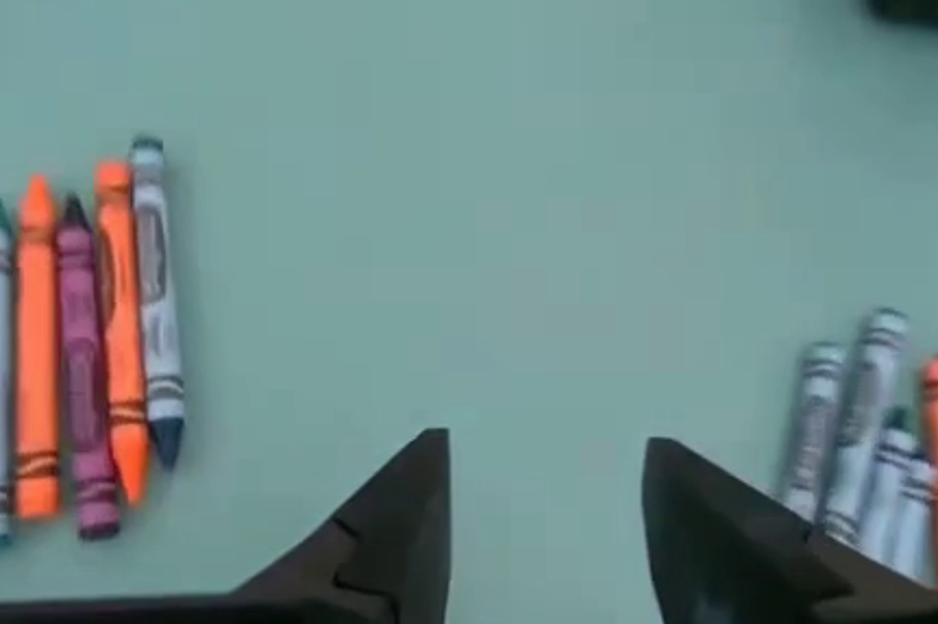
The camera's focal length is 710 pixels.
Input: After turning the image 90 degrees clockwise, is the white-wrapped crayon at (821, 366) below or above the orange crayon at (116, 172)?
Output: below
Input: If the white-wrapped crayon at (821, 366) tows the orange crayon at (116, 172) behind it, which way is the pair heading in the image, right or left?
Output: right
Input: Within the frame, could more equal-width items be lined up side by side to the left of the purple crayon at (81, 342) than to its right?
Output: no
